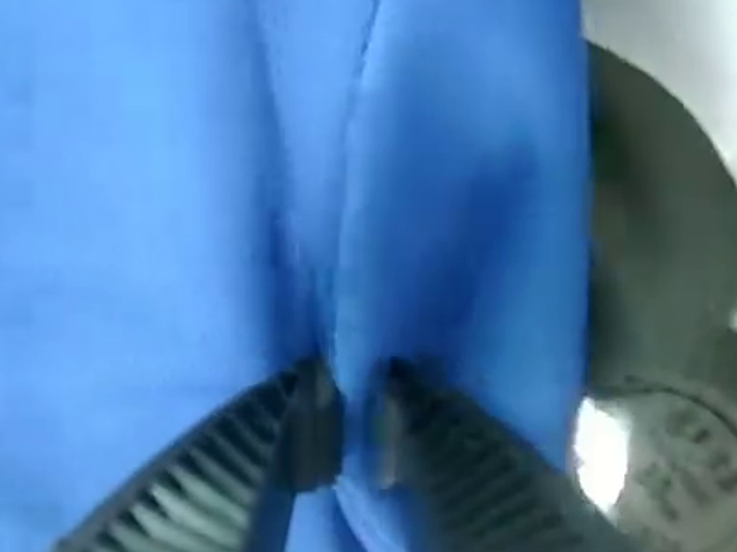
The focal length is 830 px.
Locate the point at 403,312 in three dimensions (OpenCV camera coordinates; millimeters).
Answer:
(5, 5, 122)

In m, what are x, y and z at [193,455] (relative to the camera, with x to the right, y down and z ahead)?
(-0.022, 0.022, 0.105)

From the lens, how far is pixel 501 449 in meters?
0.104

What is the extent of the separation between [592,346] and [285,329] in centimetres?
4.6

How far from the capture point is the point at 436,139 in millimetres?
114

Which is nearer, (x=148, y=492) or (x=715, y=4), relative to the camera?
(x=148, y=492)

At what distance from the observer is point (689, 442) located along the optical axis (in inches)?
4.65

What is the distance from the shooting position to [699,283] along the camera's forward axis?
115 mm

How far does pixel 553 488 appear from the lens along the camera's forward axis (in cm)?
9.7

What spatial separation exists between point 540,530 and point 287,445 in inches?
1.45

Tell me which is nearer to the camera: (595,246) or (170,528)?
(170,528)

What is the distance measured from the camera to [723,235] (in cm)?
11.6

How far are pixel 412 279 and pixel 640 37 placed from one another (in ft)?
0.164

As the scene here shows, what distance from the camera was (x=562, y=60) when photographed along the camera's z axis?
0.107 m

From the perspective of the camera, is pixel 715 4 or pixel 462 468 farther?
pixel 715 4

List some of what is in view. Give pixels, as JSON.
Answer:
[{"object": "blue shirt", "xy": [165, 126]}]

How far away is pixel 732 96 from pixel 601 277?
3.7cm

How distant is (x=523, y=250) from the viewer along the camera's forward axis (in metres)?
0.115
